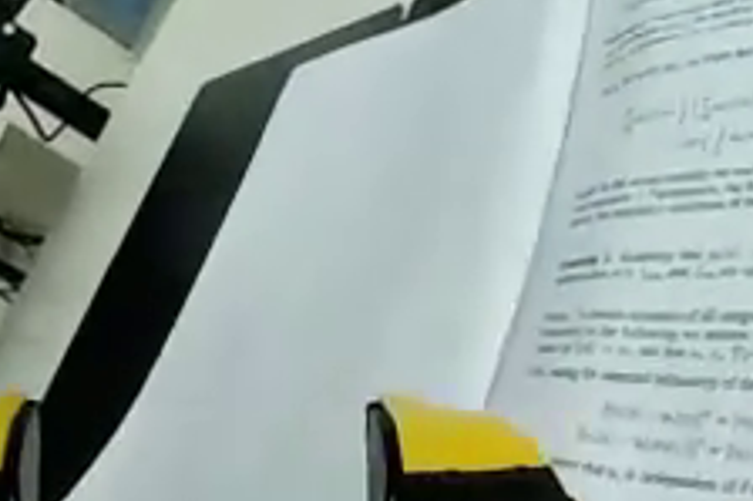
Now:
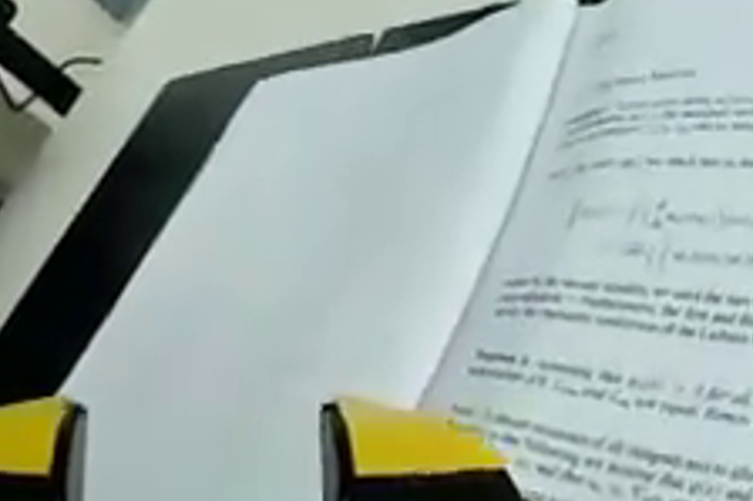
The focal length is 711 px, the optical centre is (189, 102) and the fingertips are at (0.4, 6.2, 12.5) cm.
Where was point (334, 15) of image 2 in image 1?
out of view
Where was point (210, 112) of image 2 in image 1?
[247, 109]
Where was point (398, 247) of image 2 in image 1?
[466, 188]
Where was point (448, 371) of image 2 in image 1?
[539, 285]
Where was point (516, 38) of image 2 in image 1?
out of view
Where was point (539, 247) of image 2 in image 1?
[603, 156]
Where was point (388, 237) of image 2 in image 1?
[454, 181]
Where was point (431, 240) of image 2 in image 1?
[498, 175]
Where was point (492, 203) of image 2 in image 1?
[550, 130]
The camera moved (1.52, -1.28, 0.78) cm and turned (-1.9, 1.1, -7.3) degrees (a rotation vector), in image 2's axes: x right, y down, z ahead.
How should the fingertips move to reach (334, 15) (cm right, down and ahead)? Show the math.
In image 1: out of view, so can't triangulate
Depth ~ 34.3 cm
Right of the camera = (x - centre x) * depth / focal length = (334 - 189) * 34.3 / 711 = 7.0 cm
Down from the camera = (y - centre y) * depth / focal length = (15 - 102) * 34.3 / 711 = -4.2 cm
From the fingertips = (right, down, depth) - fingertips = (7.0, -4.2, 34.3) - (0.4, 6.2, 12.5) = (6.6, -10.4, 21.8) cm
Between the fingers? no
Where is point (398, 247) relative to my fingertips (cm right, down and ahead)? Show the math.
In image 1: (466, 188)
Lens distortion: large, but it has little effect on this depth
Without the rotation = (466, 188) rotated by (1.9, -1.1, 7.3) degrees = (438, 197)
Disparity in y = 197 - 247 = -50 px
Pixels from centre = 197 - 102 = 95 px
Depth = (focal length * move down - pixels from centre * move ahead) / disparity = (711 * (-1.28) - 95 * 0.78) / (-50) = (-910.08 - 74.1) / (-50) = -984.18 / (-50) = 19.7 cm
Right of the camera ~ 6.1 cm
Down from the camera ~ 4.2 cm
From the fingertips = (right, down, depth) - fingertips = (6.1, 4.2, 19.7) - (0.4, 6.2, 12.5) = (5.7, -2.0, 7.2) cm
Between the fingers? no
